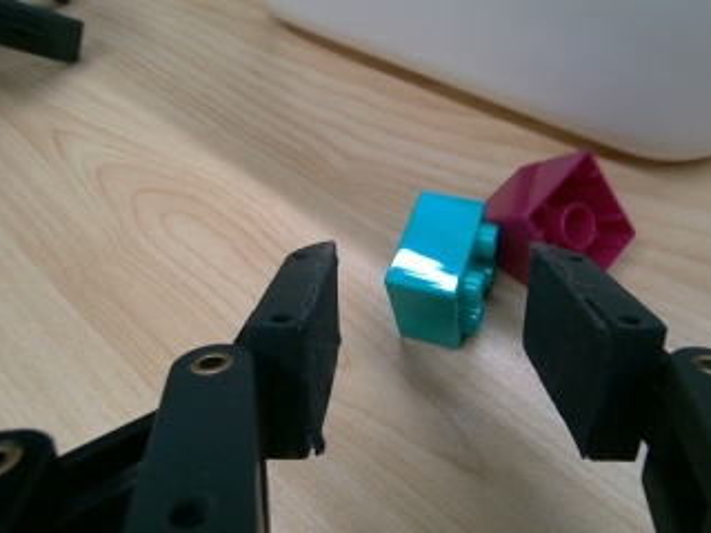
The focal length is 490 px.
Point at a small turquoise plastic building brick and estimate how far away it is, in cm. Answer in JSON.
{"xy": [438, 276], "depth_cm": 12.1}
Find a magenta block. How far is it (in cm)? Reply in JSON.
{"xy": [554, 205], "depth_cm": 14.0}
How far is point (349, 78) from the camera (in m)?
0.223
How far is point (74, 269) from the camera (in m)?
0.183
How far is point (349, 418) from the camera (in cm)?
13.6
